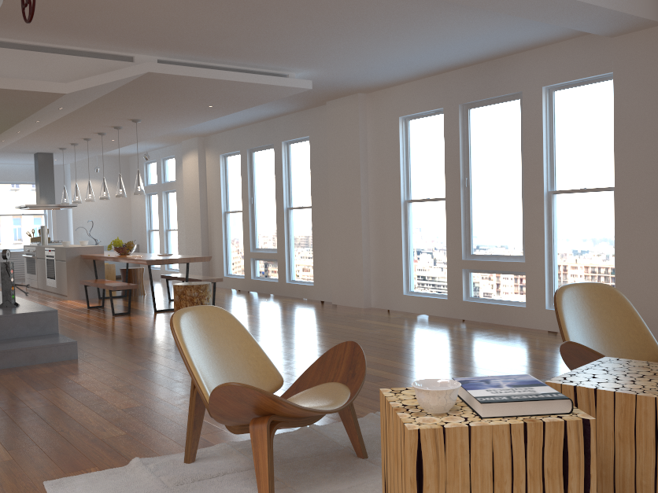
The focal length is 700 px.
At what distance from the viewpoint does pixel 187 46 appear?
6242 millimetres

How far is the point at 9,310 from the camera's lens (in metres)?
6.51

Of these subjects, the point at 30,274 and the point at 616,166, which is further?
the point at 30,274

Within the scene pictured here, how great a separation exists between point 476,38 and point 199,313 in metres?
4.18

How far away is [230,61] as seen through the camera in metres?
6.86

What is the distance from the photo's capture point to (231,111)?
8.73 m

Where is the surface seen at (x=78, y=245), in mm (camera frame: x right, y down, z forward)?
(-4206, -13, 11721)

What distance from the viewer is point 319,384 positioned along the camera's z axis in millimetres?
3155

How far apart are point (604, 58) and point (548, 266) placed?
1.96 m

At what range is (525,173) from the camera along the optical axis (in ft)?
22.5

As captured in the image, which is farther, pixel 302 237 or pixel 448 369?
pixel 302 237

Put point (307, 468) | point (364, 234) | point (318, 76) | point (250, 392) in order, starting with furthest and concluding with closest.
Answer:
point (364, 234) → point (318, 76) → point (307, 468) → point (250, 392)

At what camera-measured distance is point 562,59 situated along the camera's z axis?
6446 mm

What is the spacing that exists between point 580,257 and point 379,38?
272 cm

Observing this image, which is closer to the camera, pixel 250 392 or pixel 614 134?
pixel 250 392

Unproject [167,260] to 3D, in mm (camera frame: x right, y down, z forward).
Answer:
(-2029, 178, 8758)

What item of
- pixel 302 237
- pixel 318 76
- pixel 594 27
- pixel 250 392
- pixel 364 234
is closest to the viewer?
pixel 250 392

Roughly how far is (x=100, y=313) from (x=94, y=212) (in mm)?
6858

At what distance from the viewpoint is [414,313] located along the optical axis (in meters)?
8.23

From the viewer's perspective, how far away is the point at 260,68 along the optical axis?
284 inches

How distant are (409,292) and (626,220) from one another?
2980 mm

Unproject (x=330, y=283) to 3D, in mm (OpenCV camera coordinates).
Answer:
(27, 510, 9611)

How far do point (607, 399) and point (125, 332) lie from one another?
19.4ft
